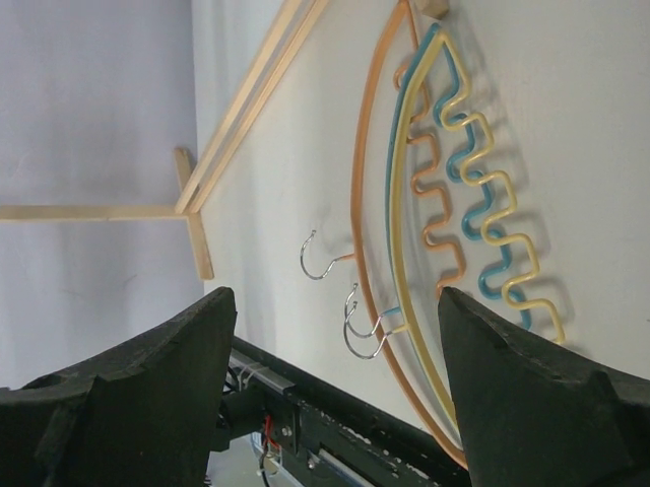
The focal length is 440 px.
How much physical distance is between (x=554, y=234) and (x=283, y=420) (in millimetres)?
452

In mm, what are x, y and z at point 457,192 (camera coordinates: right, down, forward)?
(107, -41, 348)

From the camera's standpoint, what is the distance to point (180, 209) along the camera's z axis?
0.792 metres

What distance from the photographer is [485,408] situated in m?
0.100

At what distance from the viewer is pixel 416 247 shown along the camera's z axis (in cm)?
38.9

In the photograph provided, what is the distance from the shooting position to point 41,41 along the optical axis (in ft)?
2.413

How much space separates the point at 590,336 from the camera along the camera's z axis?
27.2 cm

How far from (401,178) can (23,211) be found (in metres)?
0.639

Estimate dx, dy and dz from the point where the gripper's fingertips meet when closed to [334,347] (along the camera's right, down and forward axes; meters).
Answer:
(0.007, 0.103, 0.357)

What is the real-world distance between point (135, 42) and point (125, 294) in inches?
18.48

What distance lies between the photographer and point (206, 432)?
0.118m

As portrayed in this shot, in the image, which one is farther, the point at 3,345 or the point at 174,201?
the point at 174,201

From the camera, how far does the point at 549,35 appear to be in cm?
27.8

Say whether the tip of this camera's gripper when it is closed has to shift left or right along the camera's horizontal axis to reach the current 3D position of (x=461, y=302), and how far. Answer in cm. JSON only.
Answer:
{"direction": "right", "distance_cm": 3.5}

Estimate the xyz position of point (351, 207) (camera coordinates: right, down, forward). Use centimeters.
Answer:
(2.8, -3.7, 44.8)

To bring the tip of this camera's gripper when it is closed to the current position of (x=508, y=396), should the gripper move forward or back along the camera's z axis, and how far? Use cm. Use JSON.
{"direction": "back", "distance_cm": 6.3}

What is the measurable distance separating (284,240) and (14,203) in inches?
18.99

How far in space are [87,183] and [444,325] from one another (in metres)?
0.806

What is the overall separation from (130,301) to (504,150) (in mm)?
748

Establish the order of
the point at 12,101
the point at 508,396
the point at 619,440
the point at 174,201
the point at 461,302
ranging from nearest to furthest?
the point at 619,440, the point at 508,396, the point at 461,302, the point at 12,101, the point at 174,201

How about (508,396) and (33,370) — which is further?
(33,370)

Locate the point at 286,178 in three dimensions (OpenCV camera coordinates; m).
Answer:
(-0.048, -0.084, 0.567)

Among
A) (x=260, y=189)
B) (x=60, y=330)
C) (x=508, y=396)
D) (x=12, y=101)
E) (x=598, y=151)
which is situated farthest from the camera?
(x=60, y=330)

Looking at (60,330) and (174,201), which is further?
(174,201)

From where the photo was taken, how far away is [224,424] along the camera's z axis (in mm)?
594

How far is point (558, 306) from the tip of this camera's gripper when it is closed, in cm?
20.8

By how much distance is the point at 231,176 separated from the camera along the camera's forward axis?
70.1 cm
